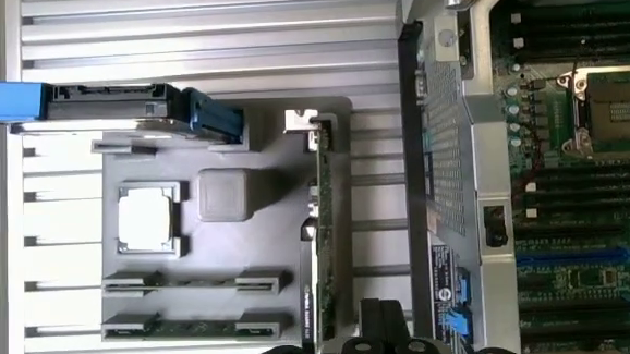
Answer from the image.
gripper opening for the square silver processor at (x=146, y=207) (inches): 1.8
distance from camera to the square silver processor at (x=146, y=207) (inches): 14.2
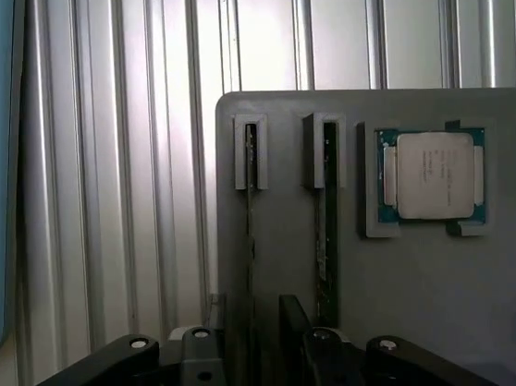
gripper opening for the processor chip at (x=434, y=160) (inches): 1.5
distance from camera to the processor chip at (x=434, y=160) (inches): 6.9
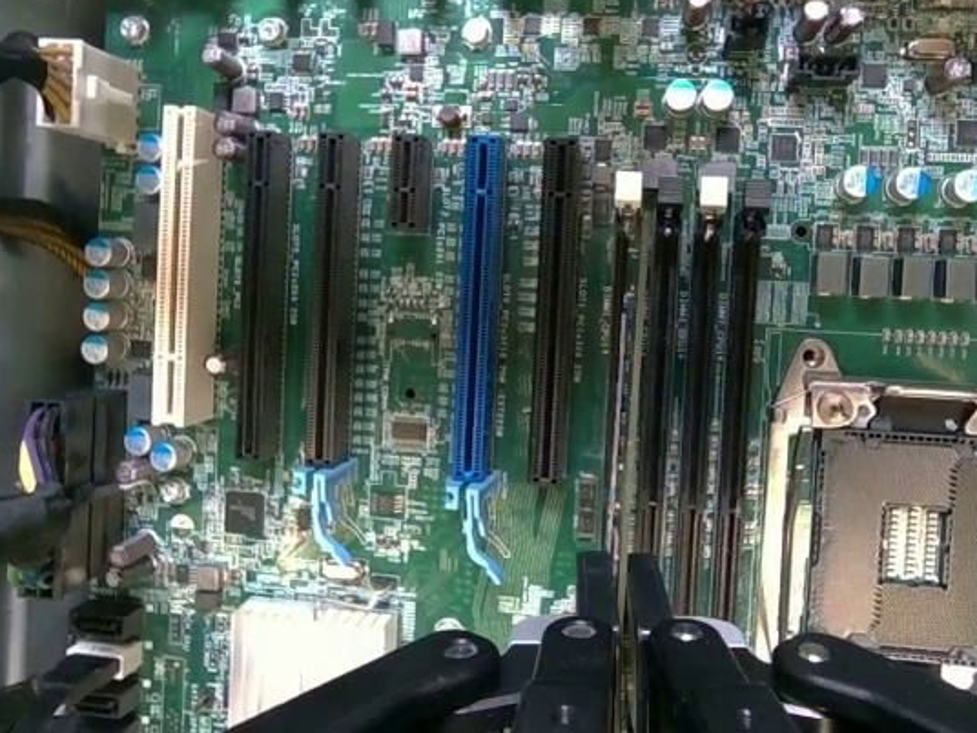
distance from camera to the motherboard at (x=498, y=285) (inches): 7.6
